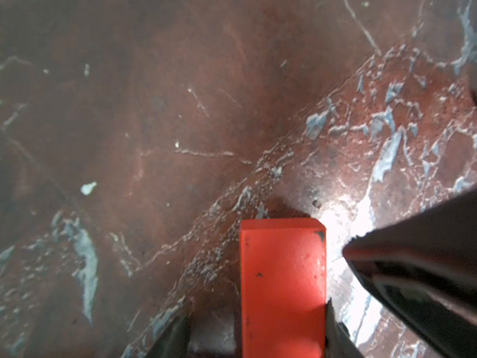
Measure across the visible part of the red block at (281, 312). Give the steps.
Actual span ≈ 2.8 cm
Edge pixels: (242, 313), (325, 311)
Apparent span = √((325 - 242)² + (313 - 311)²) = 83 px
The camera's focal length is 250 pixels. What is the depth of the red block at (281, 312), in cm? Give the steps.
Depth = focal length × actual span / apparent span = 250 × 2.8 / 83 = 8.4 cm
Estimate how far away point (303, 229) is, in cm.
8.1
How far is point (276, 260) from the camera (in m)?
0.081
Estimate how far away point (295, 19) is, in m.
0.089
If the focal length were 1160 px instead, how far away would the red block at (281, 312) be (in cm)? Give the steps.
Depth = focal length × actual span / apparent span = 1160 × 2.8 / 83 = 39.1 cm
